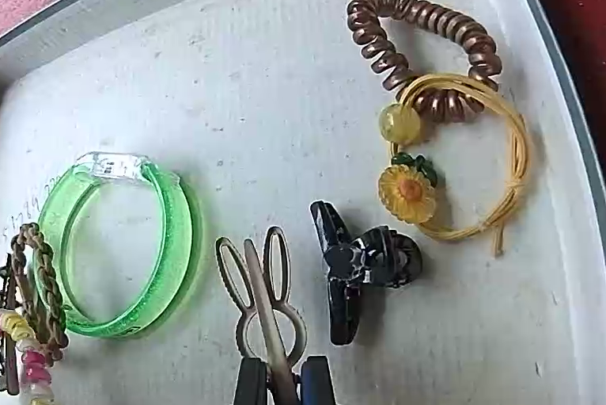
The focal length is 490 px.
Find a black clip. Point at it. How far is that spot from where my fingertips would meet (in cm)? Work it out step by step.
Where the fingertips would meet: pixel (283, 385), depth ≈ 12.9 cm
Black clip: pixel (381, 255), depth ≈ 13.5 cm
Forward = object depth − fingertip depth = 13.5 − 12.9 = 0.6 cm
Right of the fingertips ≈ 2.8 cm
Down from the fingertips ≈ -3.5 cm
Total distance = √(forward² + right² + down²) = √(0.6² + 2.8² + (-3.5)²) = 4.5 cm
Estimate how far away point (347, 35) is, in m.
0.173
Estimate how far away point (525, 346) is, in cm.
12.9
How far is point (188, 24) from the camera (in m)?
0.205
